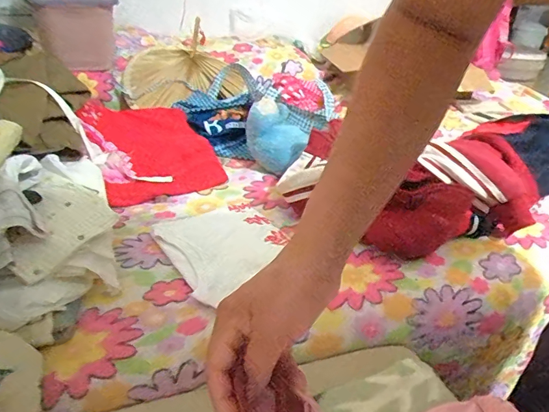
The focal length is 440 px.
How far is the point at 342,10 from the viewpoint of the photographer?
5.151 ft

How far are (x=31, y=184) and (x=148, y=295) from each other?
0.229m

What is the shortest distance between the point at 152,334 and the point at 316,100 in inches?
26.08

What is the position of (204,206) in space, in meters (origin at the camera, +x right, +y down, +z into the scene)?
(-0.126, 0.001, 0.798)

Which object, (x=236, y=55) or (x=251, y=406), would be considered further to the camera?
(x=236, y=55)

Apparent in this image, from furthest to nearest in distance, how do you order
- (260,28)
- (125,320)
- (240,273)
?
1. (260,28)
2. (240,273)
3. (125,320)

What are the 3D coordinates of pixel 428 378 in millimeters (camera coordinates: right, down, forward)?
(181, 203, 523)

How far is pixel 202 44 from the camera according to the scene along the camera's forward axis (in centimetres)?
121.9

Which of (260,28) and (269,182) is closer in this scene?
(269,182)

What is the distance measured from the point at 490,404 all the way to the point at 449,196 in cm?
33.5

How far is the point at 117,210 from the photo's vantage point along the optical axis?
2.555ft

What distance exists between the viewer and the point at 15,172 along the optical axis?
0.588 m

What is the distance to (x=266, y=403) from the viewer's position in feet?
1.000

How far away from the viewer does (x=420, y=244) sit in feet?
2.306

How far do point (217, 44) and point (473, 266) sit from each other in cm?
93.8

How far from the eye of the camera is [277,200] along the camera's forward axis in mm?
841

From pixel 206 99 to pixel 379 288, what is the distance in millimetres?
653

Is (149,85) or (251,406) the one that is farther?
(149,85)

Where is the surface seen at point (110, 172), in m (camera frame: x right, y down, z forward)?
(-0.302, -0.061, 0.815)

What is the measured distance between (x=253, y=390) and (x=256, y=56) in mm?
1064

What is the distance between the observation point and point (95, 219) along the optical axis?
61.2 centimetres

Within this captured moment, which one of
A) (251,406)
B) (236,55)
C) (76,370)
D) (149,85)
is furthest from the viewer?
(236,55)

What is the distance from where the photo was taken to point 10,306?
0.500 m
